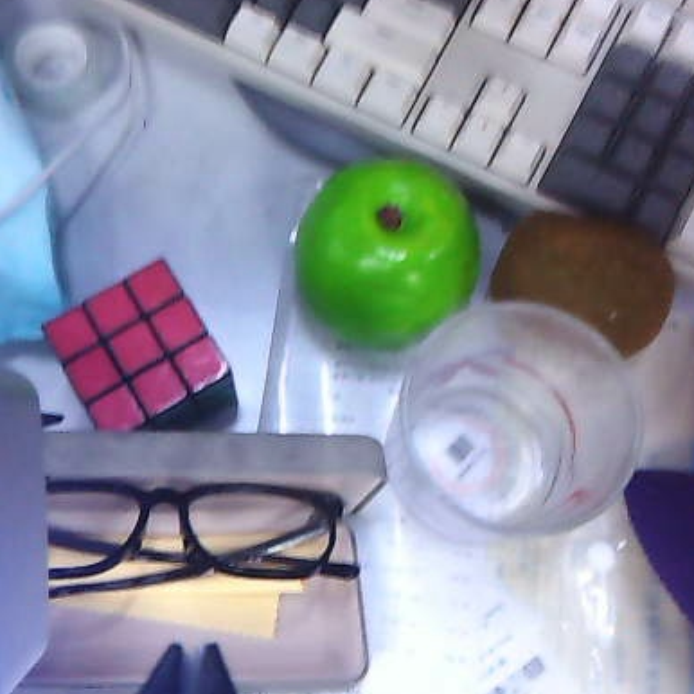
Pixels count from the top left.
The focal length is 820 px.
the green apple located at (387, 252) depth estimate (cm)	32
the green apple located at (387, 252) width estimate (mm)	77
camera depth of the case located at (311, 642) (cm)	34
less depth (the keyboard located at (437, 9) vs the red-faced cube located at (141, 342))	red-faced cube
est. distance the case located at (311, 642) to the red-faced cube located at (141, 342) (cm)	14
